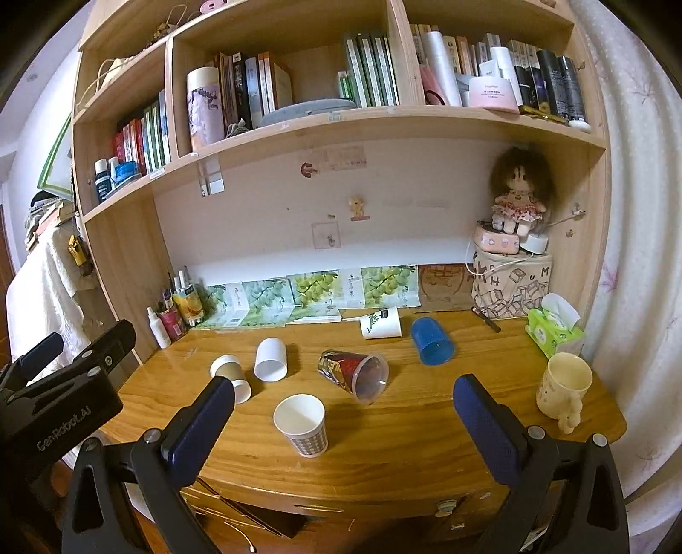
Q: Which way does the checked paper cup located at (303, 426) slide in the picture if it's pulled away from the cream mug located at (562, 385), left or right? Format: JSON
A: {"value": "left"}
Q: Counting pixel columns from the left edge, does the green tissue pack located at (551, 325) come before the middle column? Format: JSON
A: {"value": "no"}
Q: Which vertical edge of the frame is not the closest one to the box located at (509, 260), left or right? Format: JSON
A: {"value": "left"}
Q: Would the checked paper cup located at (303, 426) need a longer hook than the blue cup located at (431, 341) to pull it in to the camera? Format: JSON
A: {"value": "no"}
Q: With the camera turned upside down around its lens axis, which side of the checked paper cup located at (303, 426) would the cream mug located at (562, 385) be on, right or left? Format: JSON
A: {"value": "left"}
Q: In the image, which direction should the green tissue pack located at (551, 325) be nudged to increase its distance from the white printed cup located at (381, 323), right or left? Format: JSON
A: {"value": "right"}
